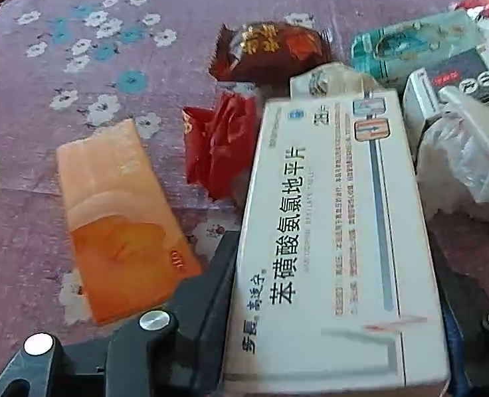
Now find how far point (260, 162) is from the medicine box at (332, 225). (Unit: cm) 3.5
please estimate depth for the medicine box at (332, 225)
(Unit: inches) 4.2
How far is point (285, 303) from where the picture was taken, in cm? 9.7
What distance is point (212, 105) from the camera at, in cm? 23.4
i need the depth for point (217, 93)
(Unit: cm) 23.9
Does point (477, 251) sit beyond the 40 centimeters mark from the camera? Nope
